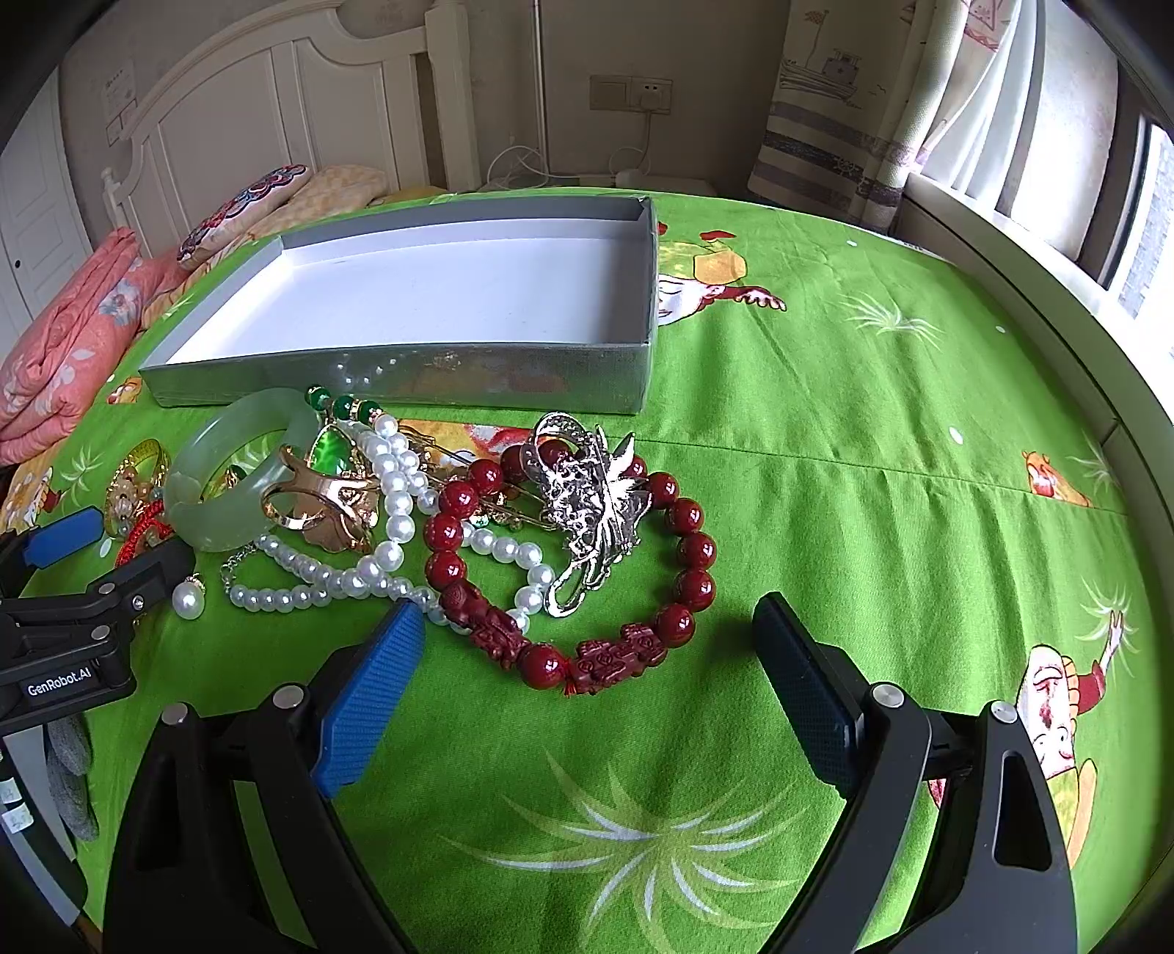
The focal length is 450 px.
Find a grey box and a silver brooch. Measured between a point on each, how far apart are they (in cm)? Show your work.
Grey box: pixel (478, 303), depth ≈ 21.5 cm
Silver brooch: pixel (596, 505), depth ≈ 13.0 cm
Difference across the image ≈ 11.6 cm
Depth difference = 21.5 − 13.0 = 8.5 cm
Straight-line distance = √(difference across the image² + depth difference²) = √(11.6² + 8.5²) = 14.4 cm
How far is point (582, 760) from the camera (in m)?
0.096
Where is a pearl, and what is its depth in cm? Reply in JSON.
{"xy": [527, 558], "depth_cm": 12.5}
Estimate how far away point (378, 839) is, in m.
0.080
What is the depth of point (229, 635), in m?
0.111
